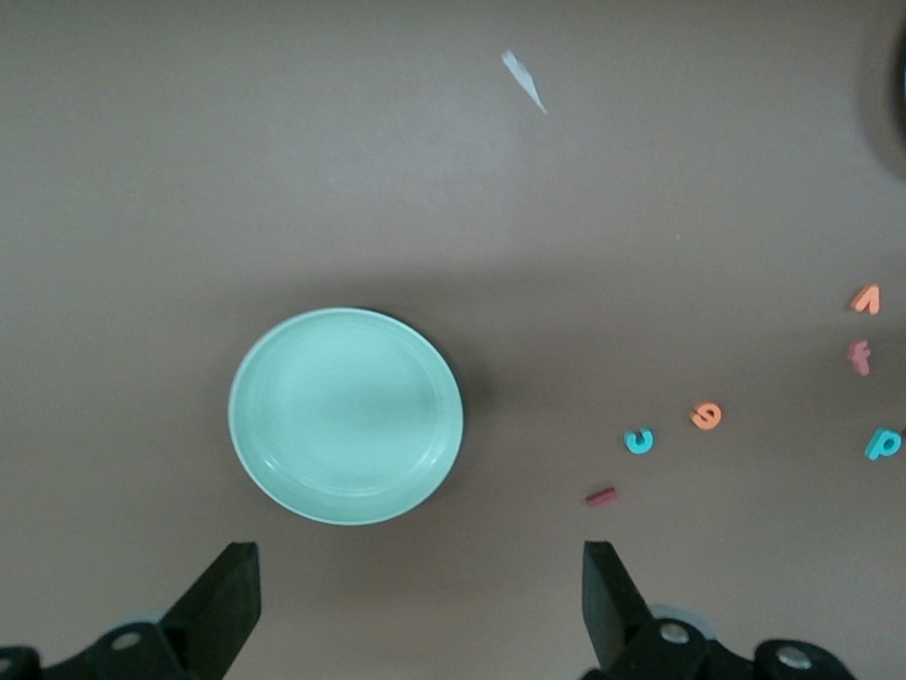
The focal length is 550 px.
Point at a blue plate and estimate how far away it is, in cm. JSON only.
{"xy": [347, 403], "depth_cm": 48.6}
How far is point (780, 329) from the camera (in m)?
0.496
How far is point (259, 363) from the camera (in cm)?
46.2
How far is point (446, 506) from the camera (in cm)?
52.2
